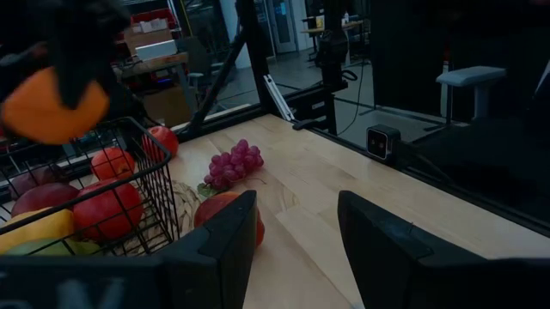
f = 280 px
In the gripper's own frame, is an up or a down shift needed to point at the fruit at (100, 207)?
down

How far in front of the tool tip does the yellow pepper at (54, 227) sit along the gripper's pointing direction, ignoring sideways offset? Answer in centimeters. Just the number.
19

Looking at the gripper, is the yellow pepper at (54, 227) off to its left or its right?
left

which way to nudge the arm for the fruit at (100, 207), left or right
left

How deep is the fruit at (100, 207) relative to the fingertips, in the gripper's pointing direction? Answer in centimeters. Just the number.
21

